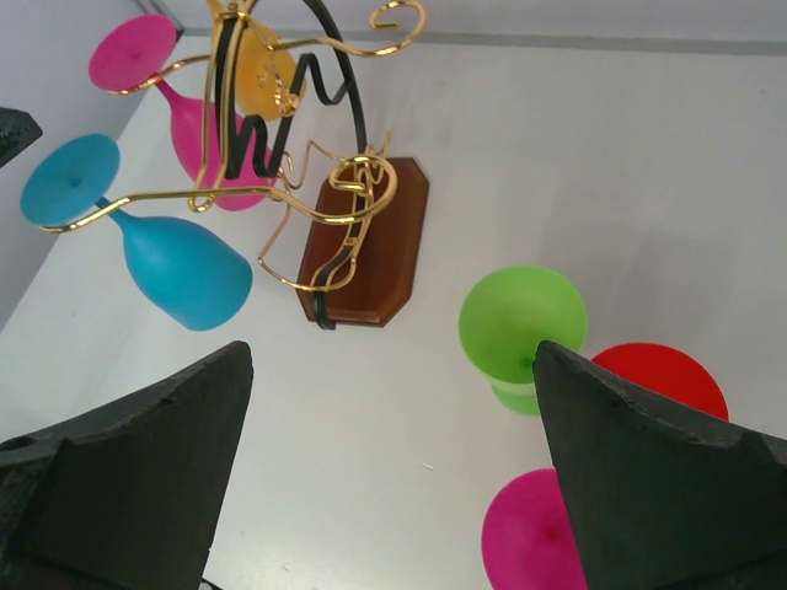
- How far forward is the green cup, measured from the fingertips along where the gripper points, in m? Digits only.
= 0.136
- right of the claw: the green cup?
= yep
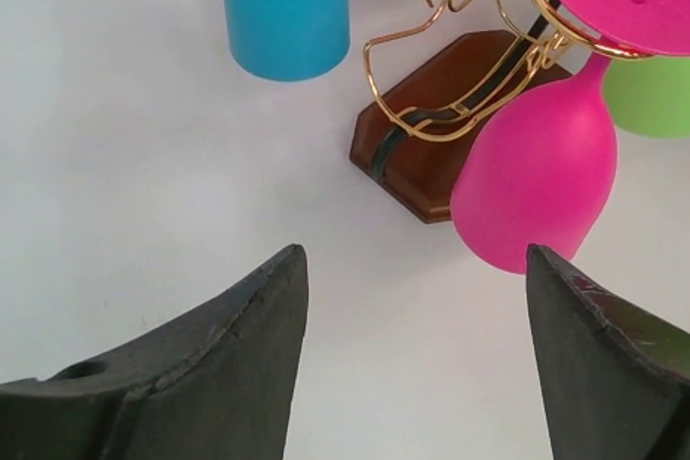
- How far forward is the green cup at column 662, row 97, measured from the fingertips along where the gripper points, in m? Digits only.
= 0.193
- right of the claw: the green cup at column 662, row 97?
= yep
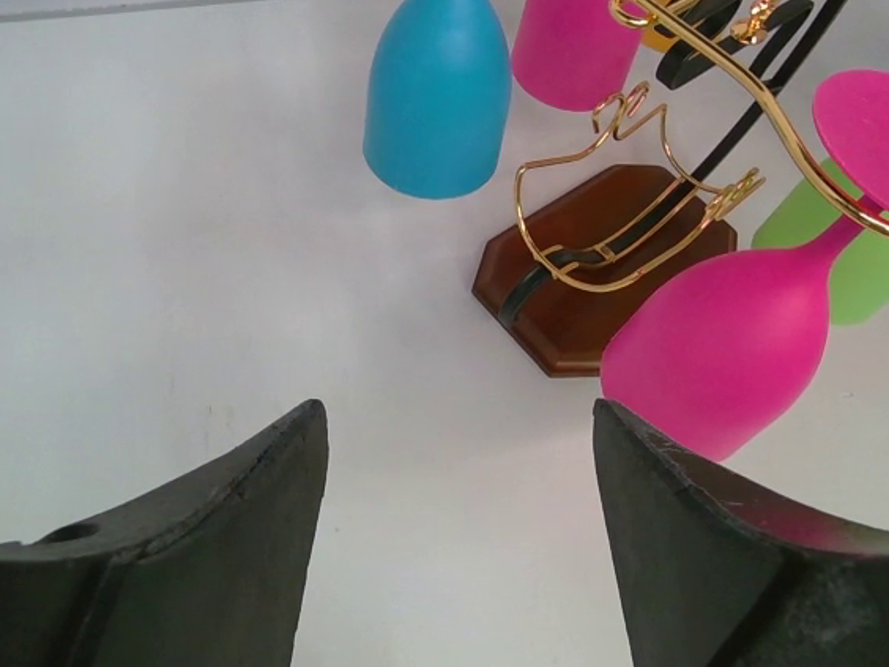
- How far forward is the green cup, measured from the fingertips along where the gripper points, in m? Digits only.
= 0.147
- right of the claw: the green cup?
= yep
